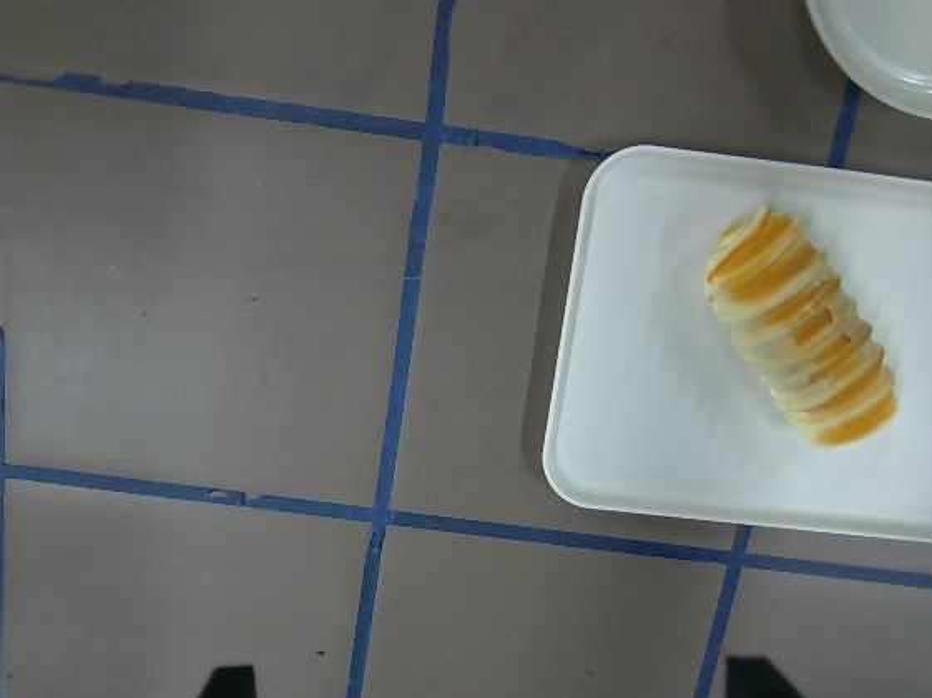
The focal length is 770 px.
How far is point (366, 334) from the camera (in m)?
0.472
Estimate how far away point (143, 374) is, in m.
0.475
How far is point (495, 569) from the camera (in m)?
0.508
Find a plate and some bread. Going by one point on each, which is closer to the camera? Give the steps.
Plate: pixel (663, 424), depth ~ 48.6 cm
Bread: pixel (775, 290), depth ~ 42.7 cm
Depths: 42.7 < 48.6
Closer to the camera: bread
